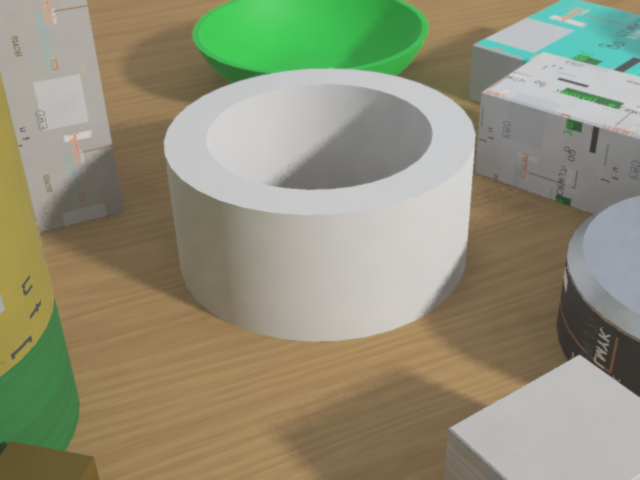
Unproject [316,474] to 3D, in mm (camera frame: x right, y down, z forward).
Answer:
(-1, 63, 245)

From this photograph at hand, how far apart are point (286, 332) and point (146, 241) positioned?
0.261 ft

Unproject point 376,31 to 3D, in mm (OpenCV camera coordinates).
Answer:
(29, -108, 469)

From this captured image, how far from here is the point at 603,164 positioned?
0.333 m

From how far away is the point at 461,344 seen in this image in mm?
287

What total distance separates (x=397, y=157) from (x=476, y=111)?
0.097 m

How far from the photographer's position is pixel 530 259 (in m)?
0.324

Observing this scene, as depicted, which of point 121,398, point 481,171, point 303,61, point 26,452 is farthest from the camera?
point 303,61

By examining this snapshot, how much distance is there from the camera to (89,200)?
0.347 meters

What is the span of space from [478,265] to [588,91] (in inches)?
3.40

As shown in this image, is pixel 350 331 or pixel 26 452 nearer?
pixel 26 452

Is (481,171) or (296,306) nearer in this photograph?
(296,306)

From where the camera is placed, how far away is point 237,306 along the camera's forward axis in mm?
292

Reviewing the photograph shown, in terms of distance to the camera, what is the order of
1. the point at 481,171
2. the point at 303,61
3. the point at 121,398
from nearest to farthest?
the point at 121,398 < the point at 481,171 < the point at 303,61

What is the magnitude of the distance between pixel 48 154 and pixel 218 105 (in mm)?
65

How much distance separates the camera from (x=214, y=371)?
0.280 metres

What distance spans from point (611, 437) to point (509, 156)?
168 millimetres

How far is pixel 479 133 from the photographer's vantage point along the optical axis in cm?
36.3

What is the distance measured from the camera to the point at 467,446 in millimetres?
210

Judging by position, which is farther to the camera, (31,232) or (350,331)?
(350,331)

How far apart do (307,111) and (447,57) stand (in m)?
0.157

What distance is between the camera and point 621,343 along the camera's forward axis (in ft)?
0.805

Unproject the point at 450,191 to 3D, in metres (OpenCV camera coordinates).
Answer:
(0.040, -0.015, 0.282)
